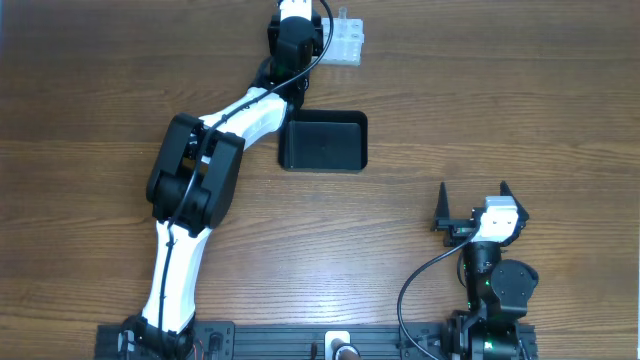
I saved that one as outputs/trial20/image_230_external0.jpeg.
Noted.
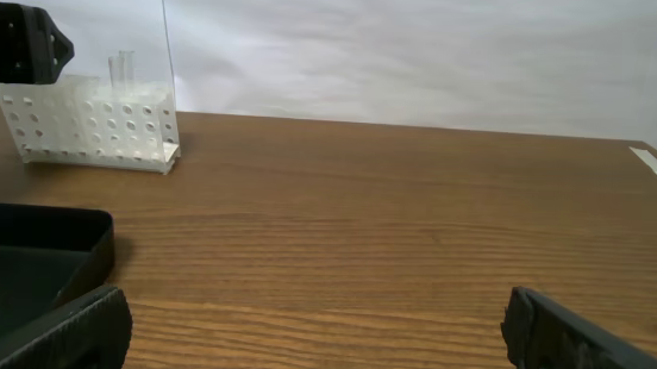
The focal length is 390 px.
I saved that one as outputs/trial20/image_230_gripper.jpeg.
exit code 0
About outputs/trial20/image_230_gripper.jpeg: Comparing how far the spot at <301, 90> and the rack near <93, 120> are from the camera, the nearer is the rack near <93, 120>.
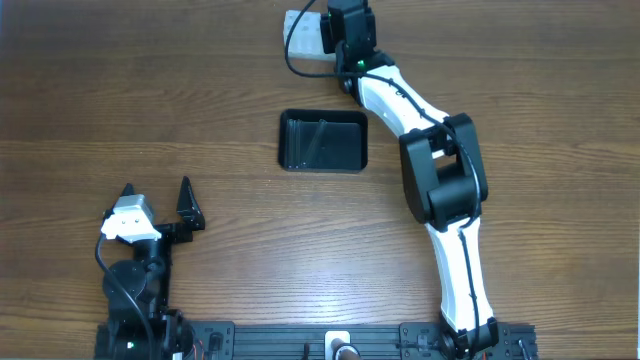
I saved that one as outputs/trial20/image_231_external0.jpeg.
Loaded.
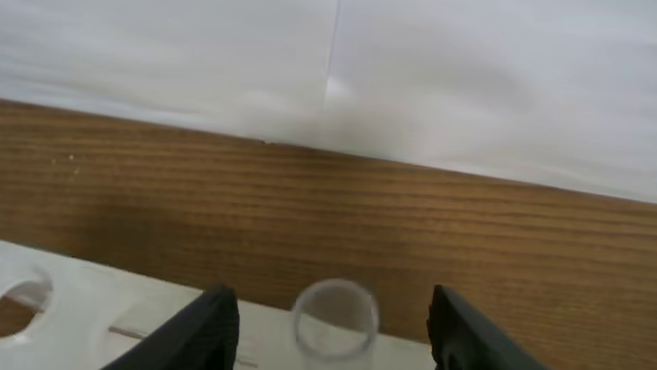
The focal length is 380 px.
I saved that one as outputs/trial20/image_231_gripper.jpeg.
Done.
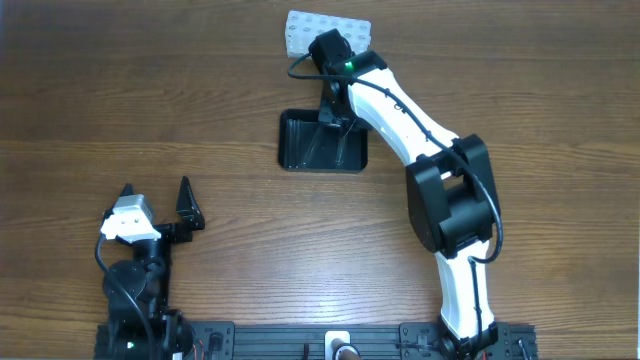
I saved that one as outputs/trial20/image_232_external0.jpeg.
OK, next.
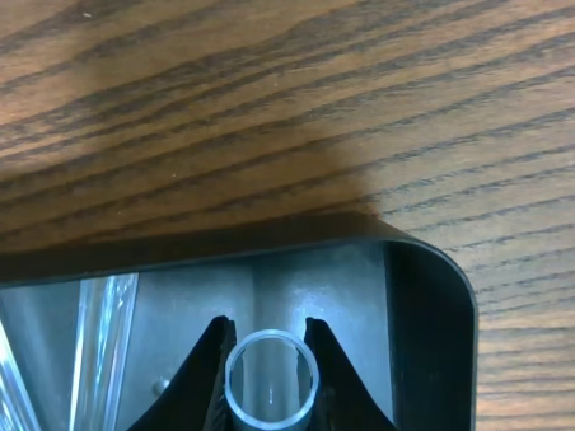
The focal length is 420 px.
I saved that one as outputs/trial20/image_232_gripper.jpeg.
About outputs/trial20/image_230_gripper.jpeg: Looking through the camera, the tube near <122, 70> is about 43.6 centimetres away.
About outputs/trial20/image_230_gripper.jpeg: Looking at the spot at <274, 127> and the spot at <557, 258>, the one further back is the spot at <274, 127>.
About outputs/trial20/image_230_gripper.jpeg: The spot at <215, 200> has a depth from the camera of 42.5 centimetres.
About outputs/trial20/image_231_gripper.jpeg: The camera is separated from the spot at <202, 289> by 20.5 centimetres.
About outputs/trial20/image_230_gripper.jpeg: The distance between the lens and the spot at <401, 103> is 62.9 centimetres.
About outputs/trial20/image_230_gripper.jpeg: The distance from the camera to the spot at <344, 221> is 41.6 centimetres.
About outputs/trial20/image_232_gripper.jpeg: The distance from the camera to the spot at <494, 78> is 12.5 centimetres.
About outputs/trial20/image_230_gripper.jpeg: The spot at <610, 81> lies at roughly 61.9 centimetres from the camera.
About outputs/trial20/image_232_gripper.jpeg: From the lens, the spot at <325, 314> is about 14.2 centimetres away.
